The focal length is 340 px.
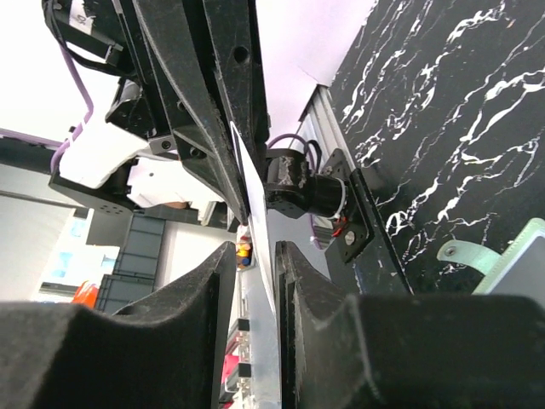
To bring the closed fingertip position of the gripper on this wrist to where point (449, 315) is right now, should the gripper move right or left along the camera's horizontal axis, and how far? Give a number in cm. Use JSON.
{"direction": "right", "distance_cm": 2.6}

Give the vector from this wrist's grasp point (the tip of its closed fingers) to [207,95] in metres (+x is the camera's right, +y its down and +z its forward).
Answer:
(-0.023, -0.070, 0.010)

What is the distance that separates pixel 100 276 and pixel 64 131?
2.45 meters

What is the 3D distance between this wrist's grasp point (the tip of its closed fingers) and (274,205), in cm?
30.5

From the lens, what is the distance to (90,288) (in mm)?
2741

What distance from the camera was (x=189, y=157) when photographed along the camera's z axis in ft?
0.67

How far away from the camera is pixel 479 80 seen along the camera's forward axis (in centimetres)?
32.8

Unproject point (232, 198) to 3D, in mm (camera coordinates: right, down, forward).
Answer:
(-20, -4, 161)

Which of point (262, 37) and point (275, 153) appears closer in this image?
point (275, 153)

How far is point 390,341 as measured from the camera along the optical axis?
0.03m

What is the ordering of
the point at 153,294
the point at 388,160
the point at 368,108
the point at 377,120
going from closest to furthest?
1. the point at 153,294
2. the point at 388,160
3. the point at 377,120
4. the point at 368,108

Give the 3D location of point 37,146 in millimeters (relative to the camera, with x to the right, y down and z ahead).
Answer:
(-523, -136, 734)

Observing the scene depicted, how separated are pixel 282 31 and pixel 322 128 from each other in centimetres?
19.5

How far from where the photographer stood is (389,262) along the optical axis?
0.40m

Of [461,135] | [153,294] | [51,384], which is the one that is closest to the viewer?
[51,384]

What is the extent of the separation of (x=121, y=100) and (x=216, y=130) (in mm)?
188

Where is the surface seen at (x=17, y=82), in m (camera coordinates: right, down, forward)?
(-0.466, -0.229, 0.604)

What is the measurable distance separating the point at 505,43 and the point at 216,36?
11.63 inches

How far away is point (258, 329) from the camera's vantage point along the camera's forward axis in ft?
2.51

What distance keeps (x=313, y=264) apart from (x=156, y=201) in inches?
10.86

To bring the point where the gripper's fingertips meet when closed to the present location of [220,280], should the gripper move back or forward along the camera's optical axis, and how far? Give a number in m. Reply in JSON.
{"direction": "back", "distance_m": 0.052}

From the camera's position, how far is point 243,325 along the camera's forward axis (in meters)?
0.84

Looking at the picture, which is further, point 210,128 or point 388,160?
point 388,160

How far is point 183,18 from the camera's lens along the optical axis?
0.16 m

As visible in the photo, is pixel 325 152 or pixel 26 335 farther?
pixel 325 152

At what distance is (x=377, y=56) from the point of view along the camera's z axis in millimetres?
520

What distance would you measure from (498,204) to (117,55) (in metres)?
0.33
